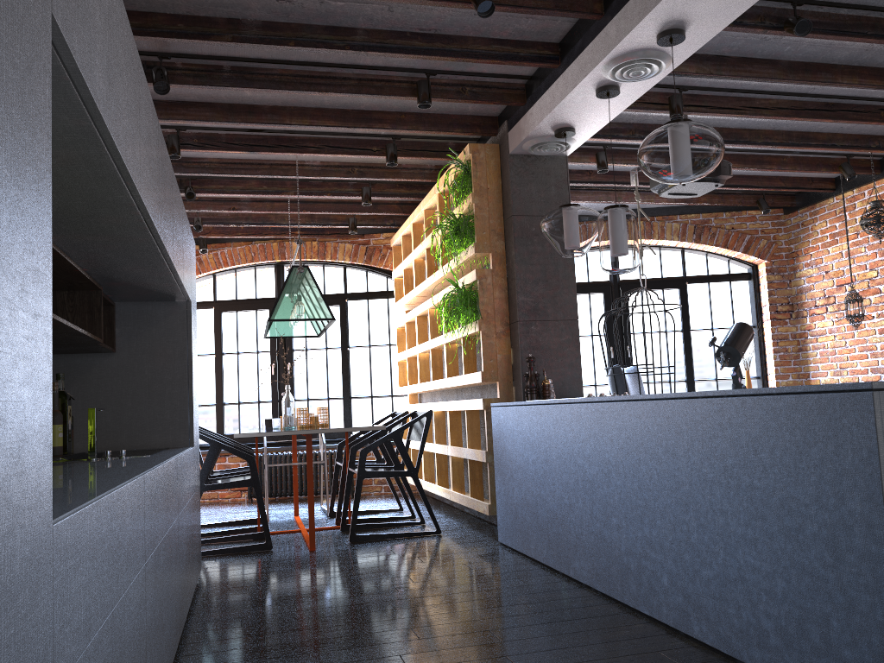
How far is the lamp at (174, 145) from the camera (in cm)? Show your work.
Edges: (172, 131), (174, 160)
Actual size ≈ 18.8 cm
Size in the image = √((174 − 172)² + (160 − 131)²) = 29 px
Focal length ≈ 770 px
Distance from the camera = focal length × actual size ÷ size in the image = 770 × 18.8 ÷ 29 = 499.2 cm
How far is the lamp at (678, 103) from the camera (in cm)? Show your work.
Edges: (678, 90), (682, 120)
Actual size ≈ 18.9 cm
Size in the image = √((682 − 678)² + (120 − 90)²) = 30 px
Distance from the camera = focal length × actual size ÷ size in the image = 770 × 18.9 ÷ 30 = 485.1 cm
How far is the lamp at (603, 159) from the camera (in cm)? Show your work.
Edges: (602, 148), (605, 174)
Actual size ≈ 19.2 cm
Size in the image = √((605 − 602)² + (174 − 148)²) = 26 px
Distance from the camera = focal length × actual size ÷ size in the image = 770 × 19.2 ÷ 26 = 568.6 cm
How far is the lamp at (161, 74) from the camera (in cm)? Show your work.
Edges: (159, 58), (165, 94)
Actual size ≈ 19.1 cm
Size in the image = √((165 − 159)² + (94 − 58)²) = 36 px
Distance from the camera = focal length × actual size ÷ size in the image = 770 × 19.1 ÷ 36 = 408.5 cm
